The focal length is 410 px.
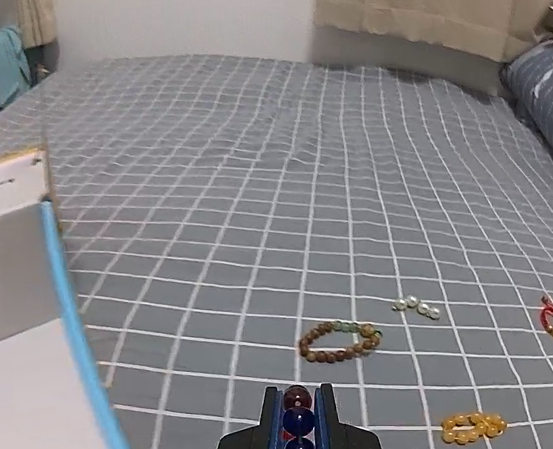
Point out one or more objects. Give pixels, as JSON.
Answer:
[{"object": "brown wooden-bead bracelet", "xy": [339, 338]}, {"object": "yellow bead bracelet", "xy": [472, 426]}]

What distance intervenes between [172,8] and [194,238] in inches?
37.58

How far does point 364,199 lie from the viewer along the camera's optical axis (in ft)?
1.899

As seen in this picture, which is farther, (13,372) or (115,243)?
(115,243)

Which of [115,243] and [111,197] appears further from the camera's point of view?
[111,197]

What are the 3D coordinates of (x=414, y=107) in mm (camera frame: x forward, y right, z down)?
(953, 339, -306)

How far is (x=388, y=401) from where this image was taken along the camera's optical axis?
0.913ft

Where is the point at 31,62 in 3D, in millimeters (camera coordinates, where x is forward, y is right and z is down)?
(1076, -790, -571)

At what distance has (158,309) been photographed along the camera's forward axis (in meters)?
0.355

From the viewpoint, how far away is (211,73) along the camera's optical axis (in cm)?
104.7

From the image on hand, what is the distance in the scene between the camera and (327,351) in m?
0.321

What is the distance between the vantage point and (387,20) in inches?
38.13

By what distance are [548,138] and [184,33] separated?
1.061 metres

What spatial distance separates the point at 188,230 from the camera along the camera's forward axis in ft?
1.562

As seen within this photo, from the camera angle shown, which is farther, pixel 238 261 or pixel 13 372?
pixel 238 261

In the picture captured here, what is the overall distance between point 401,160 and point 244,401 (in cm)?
57.5

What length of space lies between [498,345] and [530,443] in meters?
0.108

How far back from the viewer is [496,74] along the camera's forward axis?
1.089 metres
